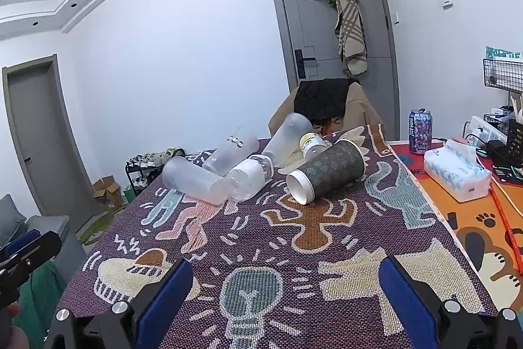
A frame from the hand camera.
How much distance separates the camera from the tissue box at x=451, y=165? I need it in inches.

14.3 in

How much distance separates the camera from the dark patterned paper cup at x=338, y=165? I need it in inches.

15.9 in

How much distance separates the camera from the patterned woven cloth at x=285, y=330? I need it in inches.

8.5 in

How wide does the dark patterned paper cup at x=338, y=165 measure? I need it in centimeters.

6.6 cm

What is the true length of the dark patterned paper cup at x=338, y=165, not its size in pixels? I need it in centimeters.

15.1 cm

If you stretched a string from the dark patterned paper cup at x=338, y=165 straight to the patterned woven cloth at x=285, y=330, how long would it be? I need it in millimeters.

284 mm

